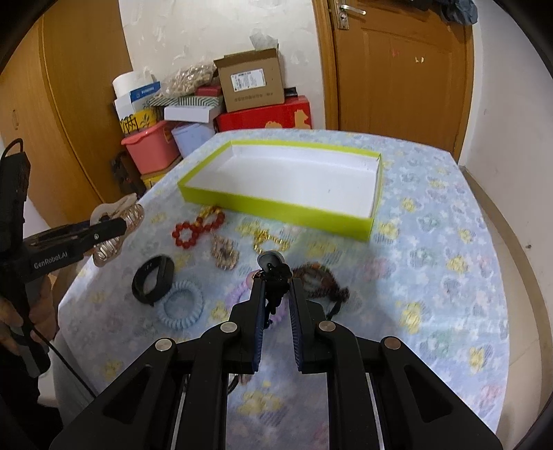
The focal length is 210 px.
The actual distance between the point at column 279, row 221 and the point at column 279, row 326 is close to 12.6 cm.
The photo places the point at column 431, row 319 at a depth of 14.2 cm.
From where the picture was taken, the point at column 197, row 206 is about 30.3 cm away.
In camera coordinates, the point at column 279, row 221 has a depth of 25.3 cm.
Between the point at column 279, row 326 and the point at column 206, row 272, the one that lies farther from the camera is the point at column 206, row 272.
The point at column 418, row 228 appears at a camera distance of 21.4 cm.
